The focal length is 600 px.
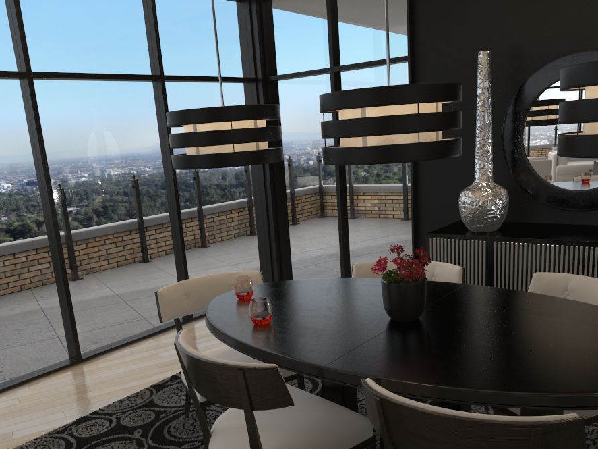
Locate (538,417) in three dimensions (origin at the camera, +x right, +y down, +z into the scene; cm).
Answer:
(61, 49, 148)

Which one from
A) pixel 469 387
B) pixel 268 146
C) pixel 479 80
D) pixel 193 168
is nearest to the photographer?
pixel 469 387

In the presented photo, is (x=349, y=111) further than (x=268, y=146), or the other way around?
(x=268, y=146)

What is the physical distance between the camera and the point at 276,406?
200cm

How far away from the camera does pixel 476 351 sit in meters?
2.03

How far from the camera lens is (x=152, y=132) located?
4867mm

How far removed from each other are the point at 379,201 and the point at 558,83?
5.46 ft

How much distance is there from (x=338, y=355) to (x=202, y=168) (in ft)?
3.60

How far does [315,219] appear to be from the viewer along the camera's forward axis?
5.69m

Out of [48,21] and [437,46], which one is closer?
[48,21]

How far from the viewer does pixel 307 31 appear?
5.42m

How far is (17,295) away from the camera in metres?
4.02

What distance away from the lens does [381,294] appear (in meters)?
2.82

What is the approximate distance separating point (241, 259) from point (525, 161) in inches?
105

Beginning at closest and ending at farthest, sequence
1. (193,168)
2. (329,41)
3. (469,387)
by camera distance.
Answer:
(469,387), (193,168), (329,41)

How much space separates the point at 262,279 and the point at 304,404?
1.07m

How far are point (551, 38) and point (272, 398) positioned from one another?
342 centimetres

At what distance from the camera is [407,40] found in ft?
15.8

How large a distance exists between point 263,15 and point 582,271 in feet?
11.7

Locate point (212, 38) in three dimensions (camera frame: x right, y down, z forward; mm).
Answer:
(-751, -1593, 5330)

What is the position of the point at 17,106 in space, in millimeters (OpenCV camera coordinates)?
(-1858, -771, 4016)

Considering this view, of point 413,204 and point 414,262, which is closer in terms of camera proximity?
point 414,262

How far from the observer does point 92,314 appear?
4463 millimetres
